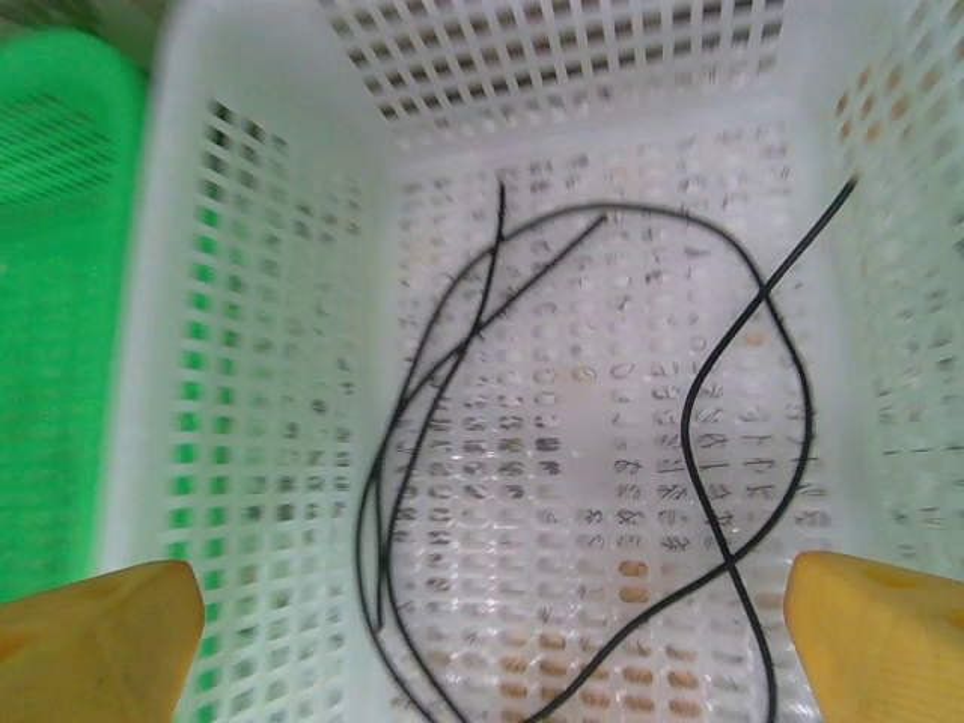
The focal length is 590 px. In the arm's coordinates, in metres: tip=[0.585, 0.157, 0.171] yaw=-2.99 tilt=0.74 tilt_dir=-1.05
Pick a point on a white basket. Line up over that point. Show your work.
White basket: pixel (336, 139)
Where the gripper would land: (608, 537)
Gap right in the picture ≈ -0.099 m
Gap up in the picture ≈ 0.167 m
Picture right, in the arm's axes = (cos(yaw), sin(yaw)) = (cos(-2.99), sin(-2.99)) = (-0.989, -0.151)
Picture up, in the arm's axes = (-sin(yaw), cos(yaw)) = (0.151, -0.989)
Move = gap right · picture right + gap up · picture up = -0.099 · (-0.989, -0.151) + 0.167 · (0.151, -0.989) = (0.123, -0.150) m
Target = tip + move = (0.585, 0.157) + (0.123, -0.150) = (0.708, 0.007) m
Length of the move = √(0.123² + (-0.150)²) = 0.194 m
Lined up before moving (within 0.02 m)? 0.194 ≥ 0.02, so no
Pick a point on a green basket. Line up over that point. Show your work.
Green basket: pixel (71, 97)
Where the gripper would land: (608, 537)
Gap right in the picture ≈ -0.214 m
Gap up in the picture ≈ 0.191 m
Picture right, in the arm's axes = (cos(yaw), sin(yaw)) = (cos(-2.99), sin(-2.99)) = (-0.989, -0.151)
Picture up, in the arm's axes = (-sin(yaw), cos(yaw)) = (0.151, -0.989)
Move = gap right · picture right + gap up · picture up = -0.214 · (-0.989, -0.151) + 0.191 · (0.151, -0.989) = (0.240, -0.157) m
Target = tip + move = (0.585, 0.157) + (0.240, -0.157) = (0.825, 0.000) m
Length of the move = √(0.240² + (-0.157)²) = 0.287 m
Lined up before moving (within 0.02 m)? 0.287 ≥ 0.02, so no
